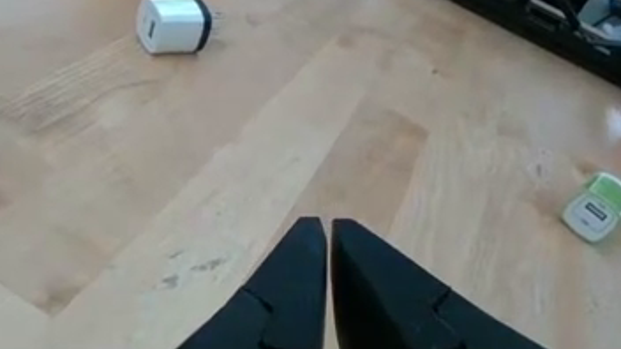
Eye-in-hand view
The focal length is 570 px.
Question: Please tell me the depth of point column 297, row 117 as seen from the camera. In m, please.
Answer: Roughly 0.336 meters

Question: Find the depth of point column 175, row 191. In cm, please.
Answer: Roughly 25.6 centimeters

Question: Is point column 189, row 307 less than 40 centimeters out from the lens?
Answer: Yes

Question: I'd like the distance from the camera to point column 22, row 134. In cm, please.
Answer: Roughly 24.4 centimeters

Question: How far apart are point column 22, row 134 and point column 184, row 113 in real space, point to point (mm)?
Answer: Roughly 83 millimeters

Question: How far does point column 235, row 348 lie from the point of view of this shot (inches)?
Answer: Roughly 2.4 inches

